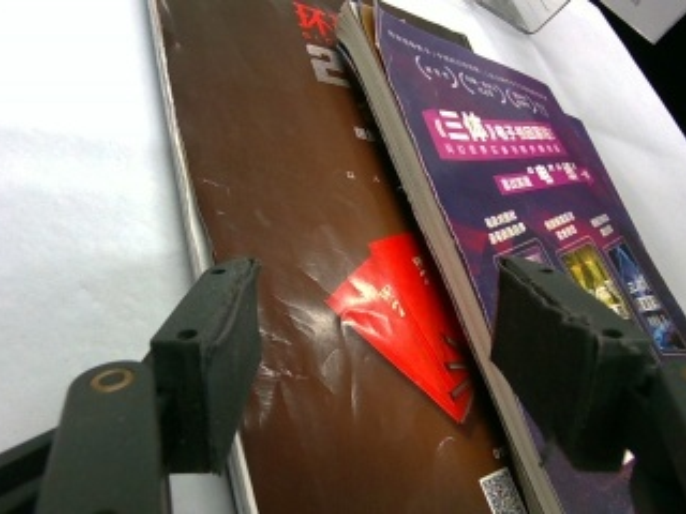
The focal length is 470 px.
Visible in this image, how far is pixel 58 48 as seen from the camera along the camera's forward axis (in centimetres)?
14.3

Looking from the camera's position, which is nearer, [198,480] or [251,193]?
[198,480]

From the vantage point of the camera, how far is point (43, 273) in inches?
4.42

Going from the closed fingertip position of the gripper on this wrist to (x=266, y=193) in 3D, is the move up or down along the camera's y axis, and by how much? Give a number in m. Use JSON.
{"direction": "up", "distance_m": 0.029}

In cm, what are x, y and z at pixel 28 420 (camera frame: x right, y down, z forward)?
(-6.7, 3.5, 9.8)

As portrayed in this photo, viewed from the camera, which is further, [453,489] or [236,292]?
[453,489]

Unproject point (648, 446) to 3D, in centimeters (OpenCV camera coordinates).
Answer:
(4.5, 2.8, 6.8)

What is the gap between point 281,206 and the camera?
157 millimetres

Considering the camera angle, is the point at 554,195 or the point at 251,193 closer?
the point at 251,193

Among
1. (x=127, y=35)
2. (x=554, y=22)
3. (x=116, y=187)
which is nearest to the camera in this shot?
(x=116, y=187)

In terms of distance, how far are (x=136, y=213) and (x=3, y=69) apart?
55mm

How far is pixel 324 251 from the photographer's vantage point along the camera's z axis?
0.158m

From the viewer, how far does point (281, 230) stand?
0.152 m

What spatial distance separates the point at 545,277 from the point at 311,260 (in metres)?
0.078

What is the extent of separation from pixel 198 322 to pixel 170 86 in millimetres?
110

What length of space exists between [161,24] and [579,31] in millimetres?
505

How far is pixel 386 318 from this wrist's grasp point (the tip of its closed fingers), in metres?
0.048

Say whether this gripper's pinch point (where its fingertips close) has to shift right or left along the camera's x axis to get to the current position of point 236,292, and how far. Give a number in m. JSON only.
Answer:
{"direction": "left", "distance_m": 0.028}

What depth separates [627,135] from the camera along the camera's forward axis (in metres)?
0.420

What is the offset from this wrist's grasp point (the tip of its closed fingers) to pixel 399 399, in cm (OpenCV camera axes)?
(0.9, 3.8, 3.3)

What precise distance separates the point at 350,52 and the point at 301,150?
60mm

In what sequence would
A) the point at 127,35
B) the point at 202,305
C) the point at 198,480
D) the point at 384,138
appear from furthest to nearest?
the point at 384,138
the point at 127,35
the point at 198,480
the point at 202,305

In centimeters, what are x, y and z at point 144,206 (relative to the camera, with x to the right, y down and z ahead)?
(-5.8, -1.5, 13.5)

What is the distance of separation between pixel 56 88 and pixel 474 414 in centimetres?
17.0

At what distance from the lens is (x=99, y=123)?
0.139 m

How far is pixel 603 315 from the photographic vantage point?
80mm

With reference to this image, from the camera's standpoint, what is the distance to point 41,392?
0.333 feet
